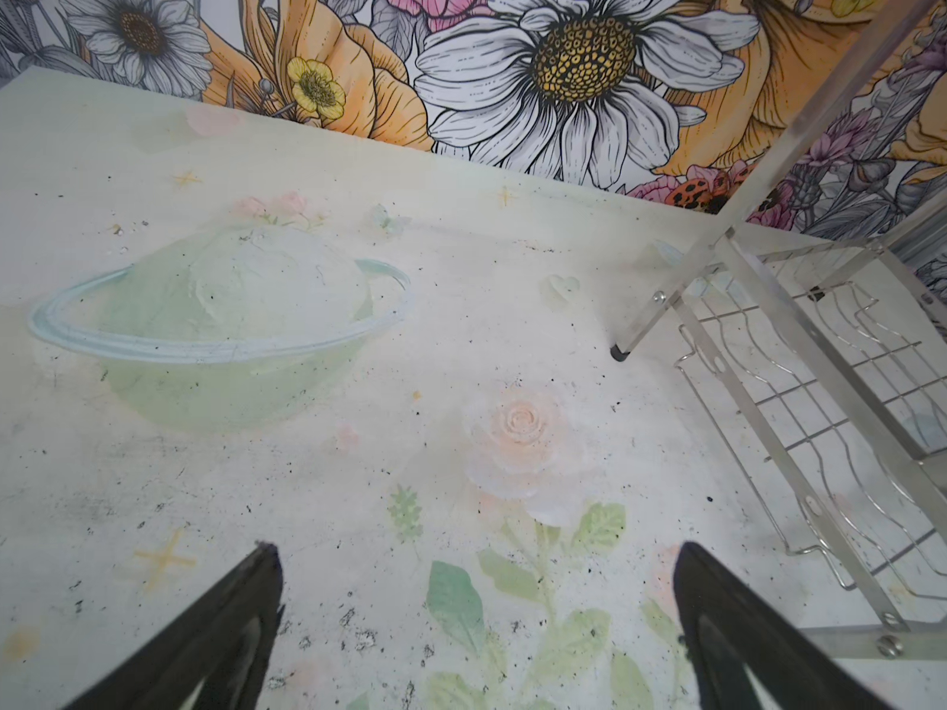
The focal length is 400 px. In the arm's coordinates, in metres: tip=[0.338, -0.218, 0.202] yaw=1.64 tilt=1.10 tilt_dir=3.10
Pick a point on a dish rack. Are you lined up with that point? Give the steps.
Dish rack: pixel (930, 457)
Where the gripper would land if it went straight down: (411, 621)
Offset right in the image: about 0.222 m
Offset up in the image: about 0.052 m
Image right, in the arm's axes = (cos(yaw), sin(yaw)) = (cos(1.64), sin(1.64)) = (-0.069, 0.998)
Image up, in the arm's axes = (-sin(yaw), cos(yaw)) = (-0.998, -0.069)
Move = offset right * image right + offset up * image up = 0.222 * (-0.069, 0.998) + 0.052 * (-0.998, -0.069) = (-0.067, 0.218) m
Goal = tip + move = (0.338, -0.218) + (-0.067, 0.218) = (0.271, 0.000) m
Length of the move = sqrt((-0.067)^2 + 0.218^2) = 0.228 m
Lined up (within 0.02 m)? 0.228 >= 0.02, so no
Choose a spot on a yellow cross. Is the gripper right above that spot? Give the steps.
Yellow cross: pixel (161, 558)
Where the gripper would land if it went straight down: (411, 621)
Offset right in the image: about -0.148 m
Offset up in the image: about 0.028 m
Image right, in the arm's axes = (cos(yaw), sin(yaw)) = (cos(1.64), sin(1.64)) = (-0.069, 0.998)
Image up, in the arm's axes = (-sin(yaw), cos(yaw)) = (-0.998, -0.069)
Move = offset right * image right + offset up * image up = -0.148 * (-0.069, 0.998) + 0.028 * (-0.998, -0.069) = (-0.018, -0.150) m
Goal = tip + move = (0.338, -0.218) + (-0.018, -0.150) = (0.320, -0.368) m
Length of the move = sqrt((-0.018)^2 + (-0.150)^2) = 0.151 m
Lined up (within 0.02 m)? 0.151 >= 0.02, so no
